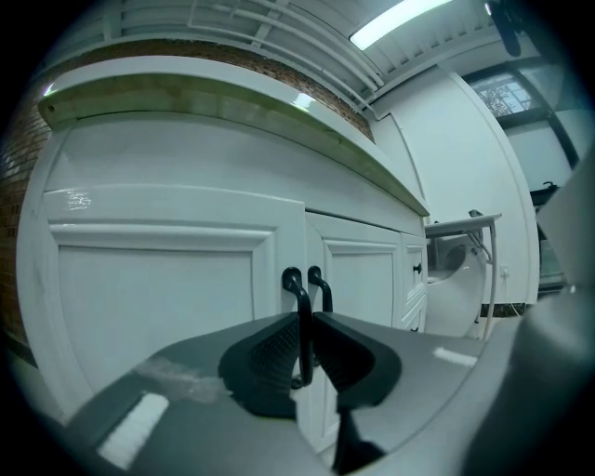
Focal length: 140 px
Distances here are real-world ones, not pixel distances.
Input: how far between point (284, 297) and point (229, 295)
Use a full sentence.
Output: A straight line from point (284, 297) to point (229, 295) would be 5.0 cm long.
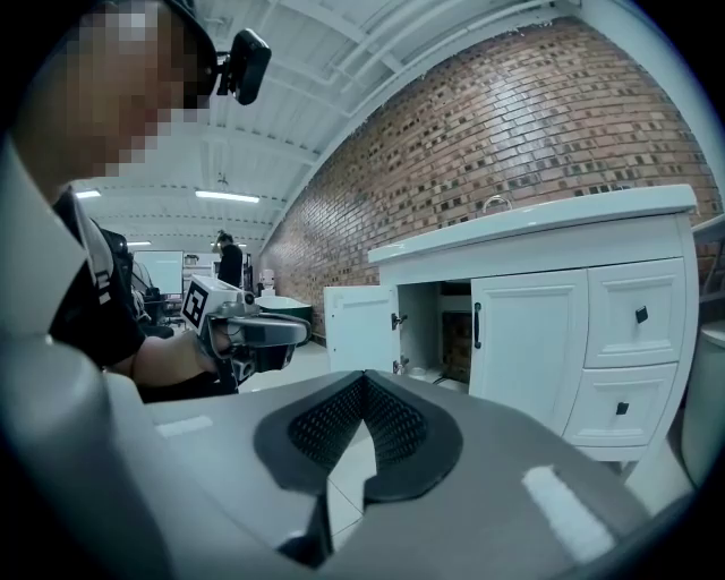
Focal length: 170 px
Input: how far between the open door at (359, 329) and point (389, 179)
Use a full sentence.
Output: A straight line from the open door at (359, 329) to point (389, 179) would be 118.6 cm long.
